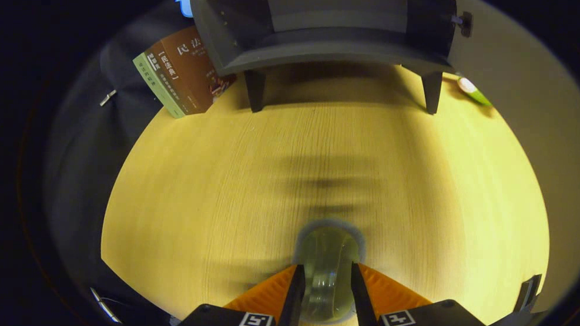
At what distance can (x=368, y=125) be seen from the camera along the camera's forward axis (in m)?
0.265

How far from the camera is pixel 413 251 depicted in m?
0.154

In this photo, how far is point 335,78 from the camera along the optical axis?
354 mm

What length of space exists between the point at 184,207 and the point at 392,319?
29.0 cm

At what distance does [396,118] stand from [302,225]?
9.15 inches

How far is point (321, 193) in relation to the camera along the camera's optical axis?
22.0 centimetres

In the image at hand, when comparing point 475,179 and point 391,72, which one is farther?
point 391,72

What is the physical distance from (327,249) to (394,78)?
0.395 meters

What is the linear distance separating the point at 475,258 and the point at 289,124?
34.3 cm

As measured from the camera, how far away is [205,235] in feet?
0.726

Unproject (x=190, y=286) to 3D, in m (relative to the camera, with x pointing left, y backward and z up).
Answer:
(0.151, -0.185, -0.180)

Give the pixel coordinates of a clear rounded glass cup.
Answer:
(328, 262)

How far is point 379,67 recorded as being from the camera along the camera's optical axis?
14.34 inches

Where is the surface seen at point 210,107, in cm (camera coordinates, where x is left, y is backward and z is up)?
(18.3, -39.5, 14.7)

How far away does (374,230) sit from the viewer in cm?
18.1

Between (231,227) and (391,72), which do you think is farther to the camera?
(391,72)

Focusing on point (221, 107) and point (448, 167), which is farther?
point (221, 107)

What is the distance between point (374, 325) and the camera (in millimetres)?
52

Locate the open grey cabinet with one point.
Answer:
[329, 26]

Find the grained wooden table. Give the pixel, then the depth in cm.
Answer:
[212,191], 25.7 cm
